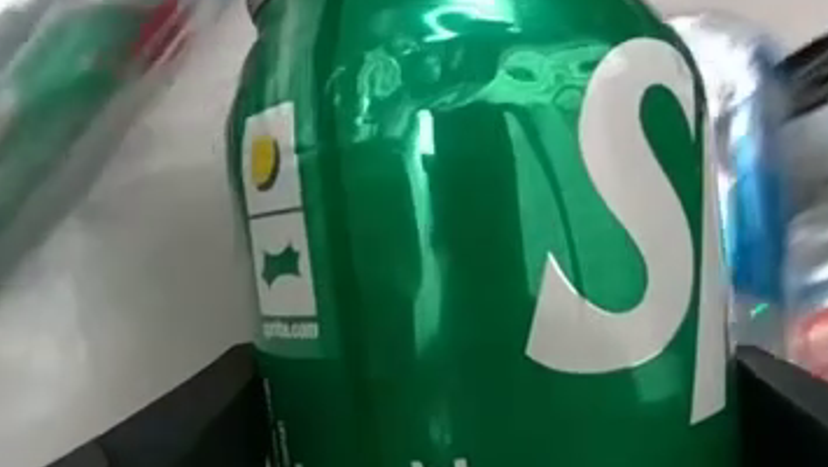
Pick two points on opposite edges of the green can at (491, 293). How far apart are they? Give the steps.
Actual span ≈ 5.1 cm
Edge pixels: (258, 312), (725, 275)
Span in the image = sqrt((725 - 258)^2 + (312 - 275)^2) = 468 px
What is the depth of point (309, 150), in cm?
7.6
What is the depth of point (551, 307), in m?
0.07
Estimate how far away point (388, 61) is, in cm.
7.3
